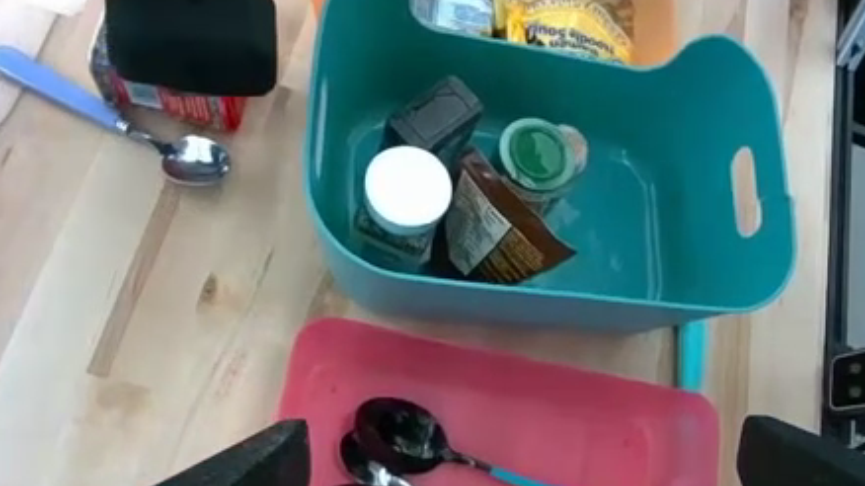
Tell me: which way should the gripper move sideways to avoid the white-lidded jar at (x=405, y=206), left or right?
right

Moving the gripper 10 cm ahead, are its fingertips left short of the dark brown packet at (x=528, y=249)? Return a boolean.
true

